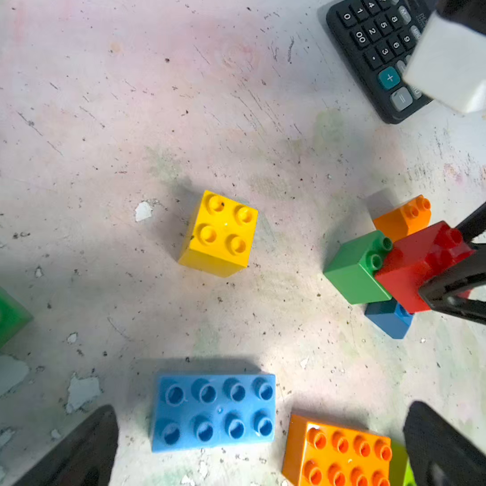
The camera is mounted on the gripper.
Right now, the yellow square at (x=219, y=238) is 76 mm from the gripper tips.
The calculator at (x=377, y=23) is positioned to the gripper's right.
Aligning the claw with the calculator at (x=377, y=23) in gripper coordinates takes 109 mm to the right and 129 mm up.
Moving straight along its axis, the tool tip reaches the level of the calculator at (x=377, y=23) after 276 mm.
